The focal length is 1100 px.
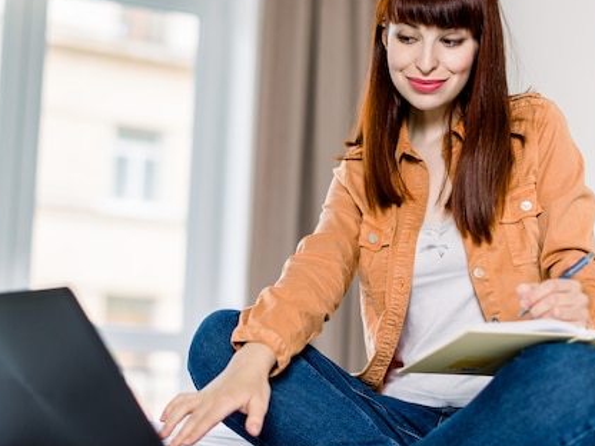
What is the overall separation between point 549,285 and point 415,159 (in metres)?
0.47

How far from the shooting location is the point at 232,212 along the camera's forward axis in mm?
3688

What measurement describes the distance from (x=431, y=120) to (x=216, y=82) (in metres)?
2.09

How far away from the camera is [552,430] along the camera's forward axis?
1.10m

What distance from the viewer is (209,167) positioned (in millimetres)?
3776

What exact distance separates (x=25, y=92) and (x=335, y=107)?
1016mm

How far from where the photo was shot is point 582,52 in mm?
3172

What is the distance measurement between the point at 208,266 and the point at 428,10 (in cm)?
224

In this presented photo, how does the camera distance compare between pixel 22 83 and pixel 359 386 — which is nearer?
pixel 359 386

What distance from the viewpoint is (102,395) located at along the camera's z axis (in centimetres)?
96

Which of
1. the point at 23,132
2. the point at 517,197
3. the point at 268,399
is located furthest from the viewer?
the point at 23,132

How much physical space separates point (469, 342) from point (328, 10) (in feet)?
8.79

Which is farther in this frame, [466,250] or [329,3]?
[329,3]

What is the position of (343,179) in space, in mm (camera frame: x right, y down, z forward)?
(75, -70, 1769)

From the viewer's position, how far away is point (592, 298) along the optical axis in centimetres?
140

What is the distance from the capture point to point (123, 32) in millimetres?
3911

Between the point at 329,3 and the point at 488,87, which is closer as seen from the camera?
the point at 488,87

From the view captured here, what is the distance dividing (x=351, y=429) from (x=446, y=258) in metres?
0.33

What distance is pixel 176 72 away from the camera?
4.01 m

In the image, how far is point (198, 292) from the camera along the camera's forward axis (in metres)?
3.72

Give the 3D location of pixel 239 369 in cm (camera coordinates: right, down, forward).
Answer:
(-7, 18, 135)

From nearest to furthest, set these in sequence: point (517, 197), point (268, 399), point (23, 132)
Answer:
point (268, 399)
point (517, 197)
point (23, 132)

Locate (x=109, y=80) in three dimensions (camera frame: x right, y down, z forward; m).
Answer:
(-0.68, -0.52, 4.00)
